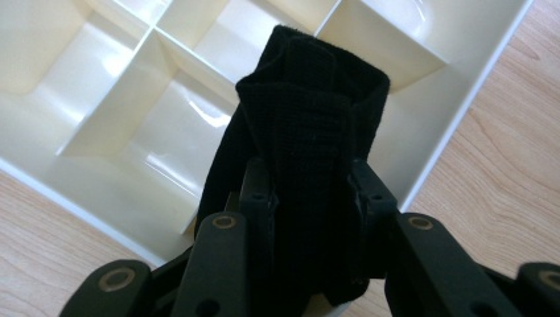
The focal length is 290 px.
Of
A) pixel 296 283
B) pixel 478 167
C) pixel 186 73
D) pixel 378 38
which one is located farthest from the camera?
pixel 478 167

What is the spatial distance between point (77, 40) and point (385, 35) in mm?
164

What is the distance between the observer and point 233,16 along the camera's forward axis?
16.7 centimetres

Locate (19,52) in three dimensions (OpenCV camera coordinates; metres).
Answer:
(-0.124, -0.050, 0.136)

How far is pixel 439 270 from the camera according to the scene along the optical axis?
54mm

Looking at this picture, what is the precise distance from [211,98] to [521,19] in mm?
141

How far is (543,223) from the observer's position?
0.186 m

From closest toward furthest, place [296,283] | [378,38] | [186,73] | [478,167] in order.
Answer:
[296,283], [378,38], [186,73], [478,167]

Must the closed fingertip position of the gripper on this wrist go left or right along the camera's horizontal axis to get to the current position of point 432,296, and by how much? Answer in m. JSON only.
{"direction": "right", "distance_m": 0.018}

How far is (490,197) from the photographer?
0.183m

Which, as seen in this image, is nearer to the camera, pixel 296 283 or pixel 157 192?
pixel 296 283

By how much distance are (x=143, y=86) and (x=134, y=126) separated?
2.7 centimetres

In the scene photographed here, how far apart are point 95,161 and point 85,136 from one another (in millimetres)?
18

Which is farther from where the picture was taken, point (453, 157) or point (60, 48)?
point (453, 157)

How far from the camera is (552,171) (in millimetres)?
188

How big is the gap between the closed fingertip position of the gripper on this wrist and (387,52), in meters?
0.082

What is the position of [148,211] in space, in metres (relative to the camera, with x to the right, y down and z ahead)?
(-0.055, 0.023, 0.120)

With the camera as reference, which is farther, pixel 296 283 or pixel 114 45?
pixel 114 45

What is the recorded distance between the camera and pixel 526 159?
18.6 centimetres

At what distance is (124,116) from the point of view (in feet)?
0.455

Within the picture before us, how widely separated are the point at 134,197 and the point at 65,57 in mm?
97

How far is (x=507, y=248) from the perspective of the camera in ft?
0.599

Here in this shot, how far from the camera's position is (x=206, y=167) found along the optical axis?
0.163m

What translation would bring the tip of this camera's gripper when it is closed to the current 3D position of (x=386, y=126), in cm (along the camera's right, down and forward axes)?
(5.5, -2.6, 5.9)

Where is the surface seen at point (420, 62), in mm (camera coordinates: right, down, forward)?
(68, -46, 137)

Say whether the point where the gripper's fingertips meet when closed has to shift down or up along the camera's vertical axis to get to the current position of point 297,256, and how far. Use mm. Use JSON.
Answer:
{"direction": "down", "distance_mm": 21}

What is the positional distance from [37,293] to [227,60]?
165mm
